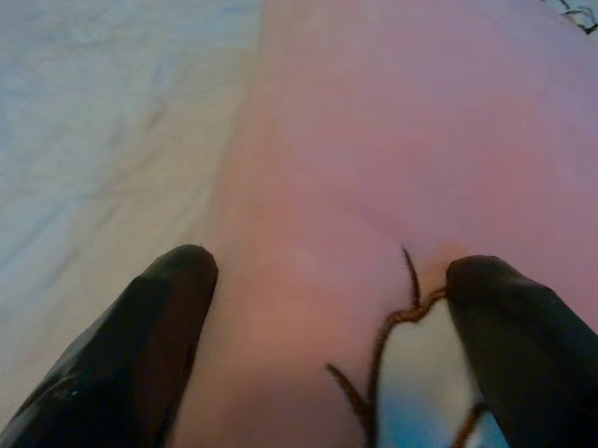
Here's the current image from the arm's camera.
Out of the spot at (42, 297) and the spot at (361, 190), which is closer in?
The spot at (361, 190)
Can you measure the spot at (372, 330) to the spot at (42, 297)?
Approx. 19.7cm
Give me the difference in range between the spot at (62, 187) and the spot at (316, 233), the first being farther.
Approx. 14.1cm
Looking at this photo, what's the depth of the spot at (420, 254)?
Approx. 10.5cm
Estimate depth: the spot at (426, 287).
Approx. 9.9cm
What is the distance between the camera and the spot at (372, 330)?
Approx. 9.1cm
